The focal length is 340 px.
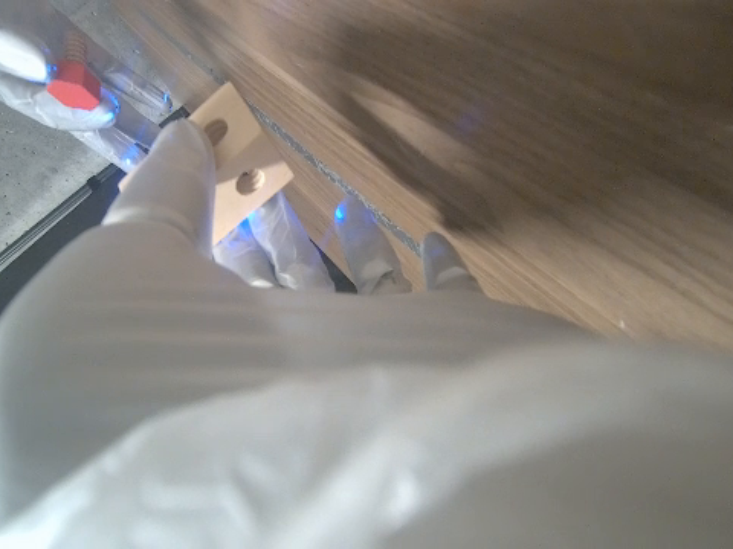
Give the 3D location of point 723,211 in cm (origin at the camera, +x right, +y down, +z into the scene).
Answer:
(9.0, -1.5, 10.2)

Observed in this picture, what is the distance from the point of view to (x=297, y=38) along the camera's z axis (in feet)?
0.644

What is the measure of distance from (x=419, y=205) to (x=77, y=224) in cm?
83.0

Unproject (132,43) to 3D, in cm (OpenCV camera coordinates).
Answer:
(-48.0, -43.5, 64.4)

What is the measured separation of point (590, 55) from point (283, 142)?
0.292m

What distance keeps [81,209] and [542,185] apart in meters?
0.919

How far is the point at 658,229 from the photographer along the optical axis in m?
0.117

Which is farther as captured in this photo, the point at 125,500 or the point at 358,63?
the point at 358,63

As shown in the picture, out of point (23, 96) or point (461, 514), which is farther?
point (23, 96)

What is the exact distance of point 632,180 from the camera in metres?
0.113

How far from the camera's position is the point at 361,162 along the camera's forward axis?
0.786 ft

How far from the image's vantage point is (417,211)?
224 millimetres

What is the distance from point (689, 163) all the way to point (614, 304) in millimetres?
67

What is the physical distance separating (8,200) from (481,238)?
0.962 meters

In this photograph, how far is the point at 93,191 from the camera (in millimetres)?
715

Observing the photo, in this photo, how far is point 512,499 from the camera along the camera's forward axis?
0.047 meters

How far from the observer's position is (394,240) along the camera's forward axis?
0.286m

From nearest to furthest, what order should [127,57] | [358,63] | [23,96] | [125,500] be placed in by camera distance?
[125,500] < [358,63] < [23,96] < [127,57]

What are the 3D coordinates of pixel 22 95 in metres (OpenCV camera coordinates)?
(-0.220, -0.106, 0.191)

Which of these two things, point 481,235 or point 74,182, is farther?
point 74,182

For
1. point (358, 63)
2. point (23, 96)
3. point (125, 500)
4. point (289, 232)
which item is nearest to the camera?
point (125, 500)

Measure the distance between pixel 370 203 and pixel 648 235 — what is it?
0.597 ft

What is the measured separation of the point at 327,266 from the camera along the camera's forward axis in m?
0.561
